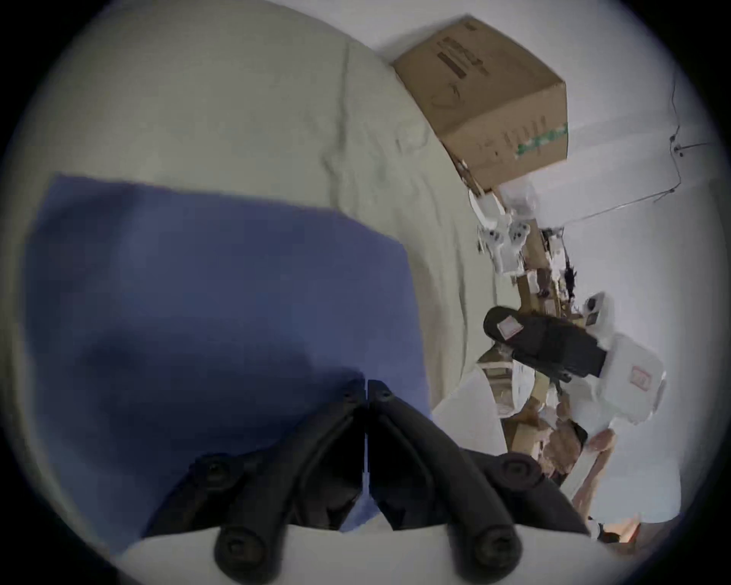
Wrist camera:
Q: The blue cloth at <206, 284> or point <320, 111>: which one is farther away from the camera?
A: point <320, 111>
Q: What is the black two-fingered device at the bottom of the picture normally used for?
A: Gripping and picking up objects
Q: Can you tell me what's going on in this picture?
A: A black gripper hovers over a blue cloth lying on a pale, fabric-covered surface, with a cardboard box, a black and white robotic-looking device and assorted clutter in the background of a white-walled room.
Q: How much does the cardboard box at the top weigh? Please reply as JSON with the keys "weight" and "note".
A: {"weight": null, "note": "The photo can't show how heavy the cardboard box is."}
